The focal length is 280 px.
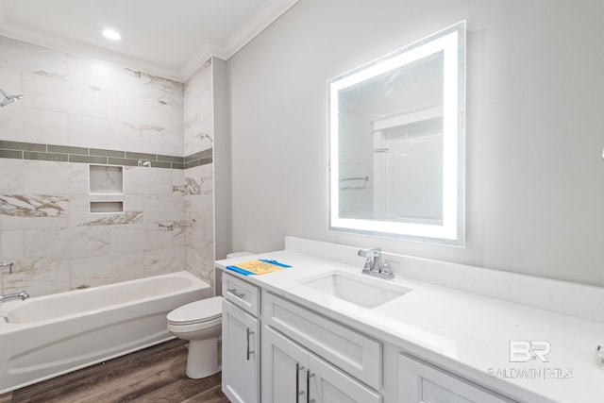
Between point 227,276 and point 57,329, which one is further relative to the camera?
point 57,329

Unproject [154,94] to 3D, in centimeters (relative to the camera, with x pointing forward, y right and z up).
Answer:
(306, -162, 117)

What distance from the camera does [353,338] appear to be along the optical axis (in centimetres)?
91

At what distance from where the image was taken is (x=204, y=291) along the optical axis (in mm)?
2727

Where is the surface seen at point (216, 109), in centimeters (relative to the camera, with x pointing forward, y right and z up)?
(267, -81, 87)

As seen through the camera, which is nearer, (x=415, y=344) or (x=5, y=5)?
(x=415, y=344)

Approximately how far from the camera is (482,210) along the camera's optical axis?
112cm

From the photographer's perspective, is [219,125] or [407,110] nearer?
[407,110]

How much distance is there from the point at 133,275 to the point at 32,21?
2354mm

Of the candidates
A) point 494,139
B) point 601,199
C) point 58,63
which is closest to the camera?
point 601,199

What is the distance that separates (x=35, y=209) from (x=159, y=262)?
1172 mm

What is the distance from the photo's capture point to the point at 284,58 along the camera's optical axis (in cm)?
205

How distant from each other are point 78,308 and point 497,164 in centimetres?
337

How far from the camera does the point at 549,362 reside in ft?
2.09

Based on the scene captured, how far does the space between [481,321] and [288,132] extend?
159 cm

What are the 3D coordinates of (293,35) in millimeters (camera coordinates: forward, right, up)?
(1974, -57, 1171)

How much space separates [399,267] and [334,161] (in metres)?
0.71

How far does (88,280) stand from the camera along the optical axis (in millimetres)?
2689

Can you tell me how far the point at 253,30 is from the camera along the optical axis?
2.31 m

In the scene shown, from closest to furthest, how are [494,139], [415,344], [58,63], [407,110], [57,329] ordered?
[415,344], [494,139], [407,110], [57,329], [58,63]

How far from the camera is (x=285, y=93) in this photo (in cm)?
204

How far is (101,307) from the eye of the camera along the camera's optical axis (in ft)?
8.80

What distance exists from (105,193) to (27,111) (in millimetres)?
880
